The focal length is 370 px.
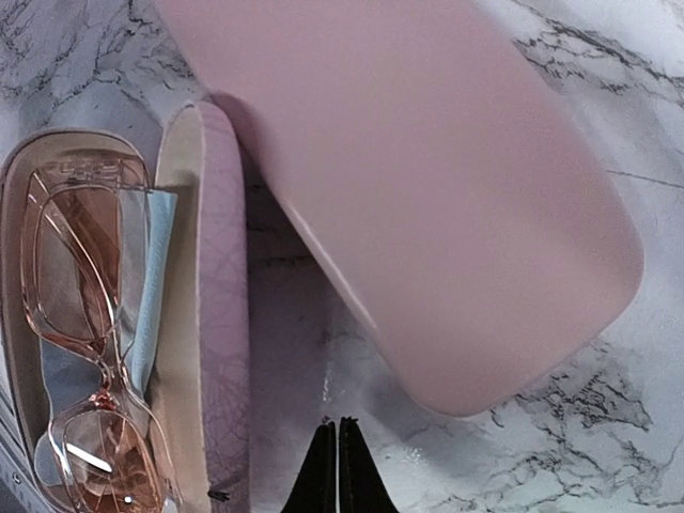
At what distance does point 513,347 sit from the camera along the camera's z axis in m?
0.07

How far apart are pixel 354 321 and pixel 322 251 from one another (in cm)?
3.9

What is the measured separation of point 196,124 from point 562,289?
9.4 cm

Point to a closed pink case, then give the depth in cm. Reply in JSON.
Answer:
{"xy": [429, 181], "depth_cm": 7.5}

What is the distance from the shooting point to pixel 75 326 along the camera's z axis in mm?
111

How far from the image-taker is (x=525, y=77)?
6.9cm

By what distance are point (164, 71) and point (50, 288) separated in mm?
95

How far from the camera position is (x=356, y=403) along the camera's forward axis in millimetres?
113

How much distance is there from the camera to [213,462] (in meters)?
0.07

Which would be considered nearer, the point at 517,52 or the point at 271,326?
the point at 517,52

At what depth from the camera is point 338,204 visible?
0.08 metres

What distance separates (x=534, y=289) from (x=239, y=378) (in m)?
0.07

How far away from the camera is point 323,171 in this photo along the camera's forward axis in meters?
0.08

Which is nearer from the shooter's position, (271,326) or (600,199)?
(600,199)

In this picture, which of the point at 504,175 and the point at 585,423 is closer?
the point at 504,175

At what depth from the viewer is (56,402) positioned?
0.10 meters

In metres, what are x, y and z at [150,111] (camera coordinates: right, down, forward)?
(-0.072, -0.056, 0.127)

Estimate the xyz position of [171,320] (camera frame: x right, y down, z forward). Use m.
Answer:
(-0.052, 0.021, 0.109)
